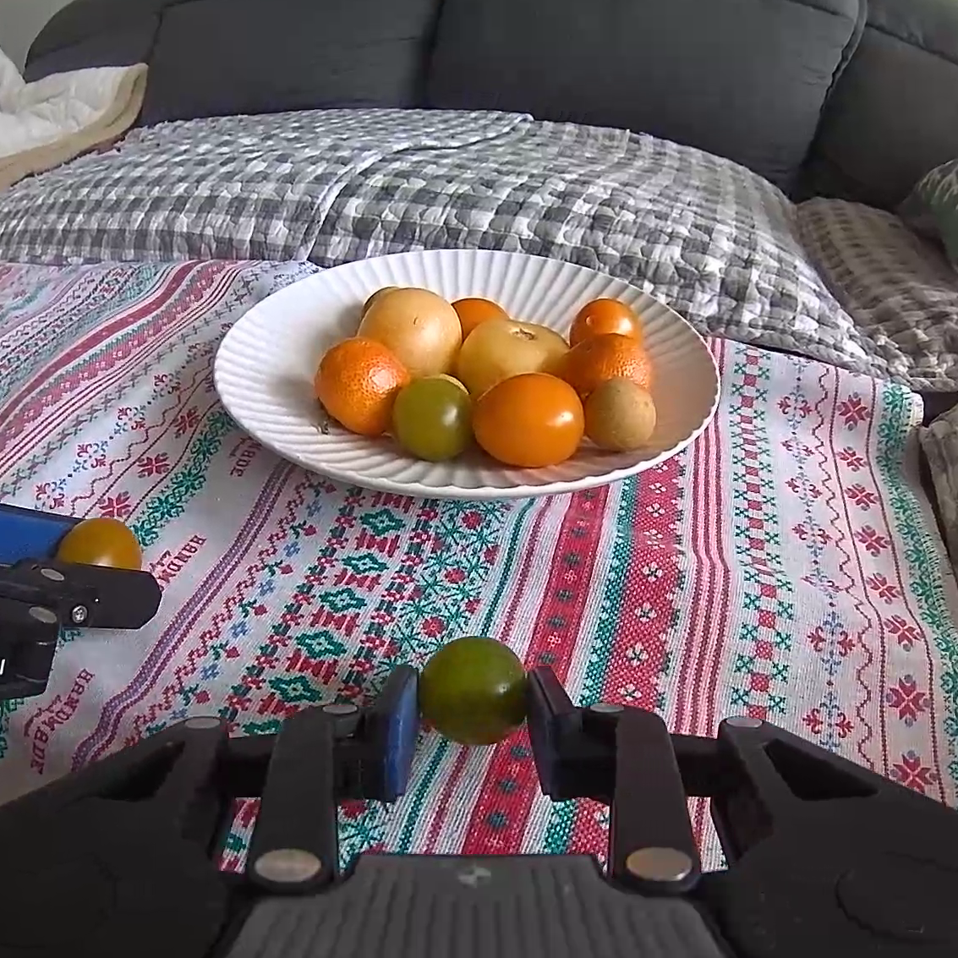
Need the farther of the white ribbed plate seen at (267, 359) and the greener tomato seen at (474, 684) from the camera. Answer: white ribbed plate
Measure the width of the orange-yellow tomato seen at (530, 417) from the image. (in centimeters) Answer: 3.7
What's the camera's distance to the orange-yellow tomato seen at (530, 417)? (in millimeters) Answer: 203
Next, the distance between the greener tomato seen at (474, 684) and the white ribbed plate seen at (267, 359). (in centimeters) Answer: 18.7
